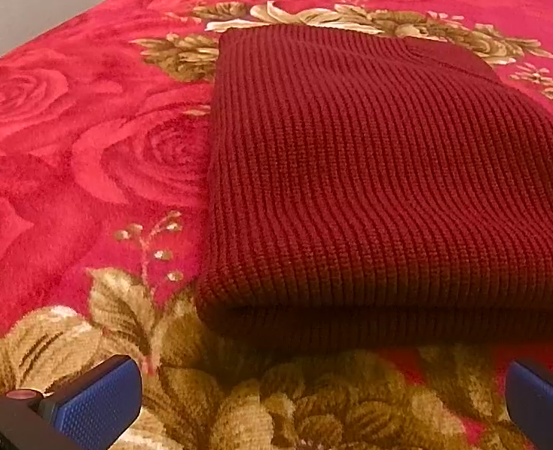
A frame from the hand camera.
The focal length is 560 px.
The dark red knit garment at (387, 182) is how far from the camera? Roughly is fine. Answer 'skip' if you can't see it.
Answer:
approximately 29 centimeters
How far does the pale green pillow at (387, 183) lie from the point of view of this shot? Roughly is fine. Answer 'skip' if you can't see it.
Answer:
skip
what is distance of the red floral bedspread at (25, 144) to the camera
Roughly is fine. Answer 'skip' if you can't see it.
Answer:
approximately 45 centimeters
The surface at (530, 333) and the surface at (147, 183): distance? Roughly is fine.
Answer:
approximately 28 centimeters
